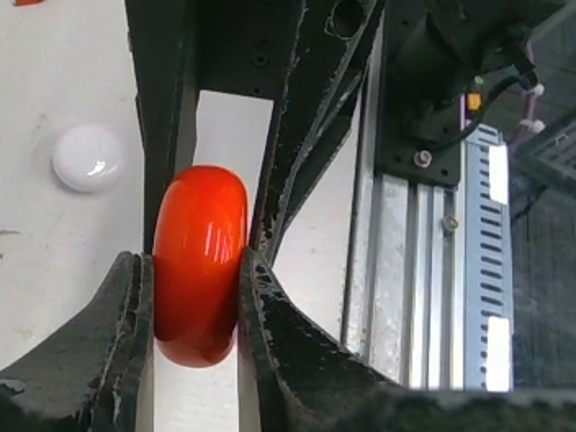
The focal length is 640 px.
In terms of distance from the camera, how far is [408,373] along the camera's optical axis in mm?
459

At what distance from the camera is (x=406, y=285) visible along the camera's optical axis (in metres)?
0.486

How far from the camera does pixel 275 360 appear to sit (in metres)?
0.086

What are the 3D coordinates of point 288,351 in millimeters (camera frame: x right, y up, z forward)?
(0, -18, 90)

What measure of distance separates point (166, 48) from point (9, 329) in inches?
11.15

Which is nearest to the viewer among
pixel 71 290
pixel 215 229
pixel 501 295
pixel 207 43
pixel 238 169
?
pixel 215 229

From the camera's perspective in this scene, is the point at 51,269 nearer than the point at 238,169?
Yes

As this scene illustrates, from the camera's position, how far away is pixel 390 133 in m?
0.525

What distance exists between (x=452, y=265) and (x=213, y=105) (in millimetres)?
217

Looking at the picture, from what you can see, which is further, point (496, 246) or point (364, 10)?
point (496, 246)

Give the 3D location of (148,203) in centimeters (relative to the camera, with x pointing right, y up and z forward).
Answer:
(-3.8, 0.3, 17.0)

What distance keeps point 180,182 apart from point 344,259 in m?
0.336

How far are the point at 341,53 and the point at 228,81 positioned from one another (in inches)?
2.40

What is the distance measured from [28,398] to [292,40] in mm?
116

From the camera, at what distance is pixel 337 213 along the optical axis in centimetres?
48.7

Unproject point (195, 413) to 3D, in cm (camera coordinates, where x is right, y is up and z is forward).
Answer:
(-5.8, -12.2, 39.8)

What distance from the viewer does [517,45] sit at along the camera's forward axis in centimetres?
45.9

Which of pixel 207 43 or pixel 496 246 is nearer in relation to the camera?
pixel 207 43

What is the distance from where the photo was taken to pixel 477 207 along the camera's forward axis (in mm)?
534

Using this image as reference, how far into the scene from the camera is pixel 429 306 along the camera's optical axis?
485mm

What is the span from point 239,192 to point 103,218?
29.7 cm

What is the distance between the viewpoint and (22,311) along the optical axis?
384 mm

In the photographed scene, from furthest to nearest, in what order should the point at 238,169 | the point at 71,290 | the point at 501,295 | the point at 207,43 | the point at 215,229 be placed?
the point at 501,295, the point at 238,169, the point at 71,290, the point at 207,43, the point at 215,229
